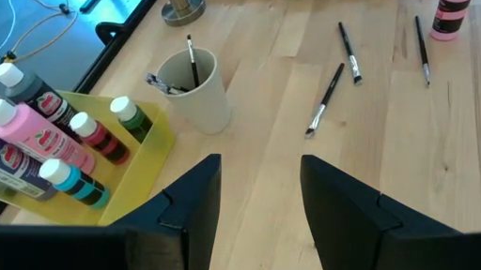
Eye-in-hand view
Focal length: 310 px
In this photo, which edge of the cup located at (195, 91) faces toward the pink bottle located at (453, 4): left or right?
Right.
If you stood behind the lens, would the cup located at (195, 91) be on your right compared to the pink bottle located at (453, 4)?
No.
